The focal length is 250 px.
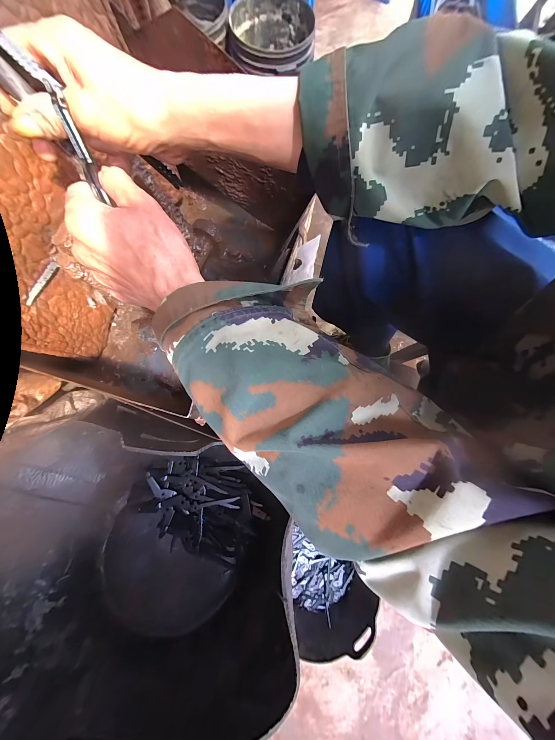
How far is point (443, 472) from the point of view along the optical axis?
128 millimetres

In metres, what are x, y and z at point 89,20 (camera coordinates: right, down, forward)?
(-0.213, -0.397, 0.284)

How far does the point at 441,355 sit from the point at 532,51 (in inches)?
8.93

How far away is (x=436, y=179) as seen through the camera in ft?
0.632

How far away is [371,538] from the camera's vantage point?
0.134m

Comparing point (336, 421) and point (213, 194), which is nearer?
point (336, 421)

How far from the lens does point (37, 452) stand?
38.3cm

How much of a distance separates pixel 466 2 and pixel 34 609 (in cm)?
256.7

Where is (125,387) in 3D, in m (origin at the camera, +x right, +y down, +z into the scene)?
(-0.262, 0.031, 0.431)

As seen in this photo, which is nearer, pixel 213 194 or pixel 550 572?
pixel 550 572

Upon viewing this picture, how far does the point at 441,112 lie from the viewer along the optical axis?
0.536 ft

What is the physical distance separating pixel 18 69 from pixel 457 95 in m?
0.308

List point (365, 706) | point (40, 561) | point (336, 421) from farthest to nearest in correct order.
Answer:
1. point (365, 706)
2. point (40, 561)
3. point (336, 421)

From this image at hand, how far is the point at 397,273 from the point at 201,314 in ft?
0.822

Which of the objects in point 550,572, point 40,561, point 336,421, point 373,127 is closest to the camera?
point 550,572

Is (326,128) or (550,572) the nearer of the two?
(550,572)

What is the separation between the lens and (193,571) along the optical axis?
44.3 cm

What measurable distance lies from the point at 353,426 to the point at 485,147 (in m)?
0.202

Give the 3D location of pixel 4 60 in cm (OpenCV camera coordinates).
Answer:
(-19.4, -22.0, 17.8)

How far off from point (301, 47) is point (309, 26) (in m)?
0.259

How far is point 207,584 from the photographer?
0.439 meters

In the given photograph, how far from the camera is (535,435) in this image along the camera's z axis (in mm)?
220

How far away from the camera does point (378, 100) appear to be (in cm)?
17.4
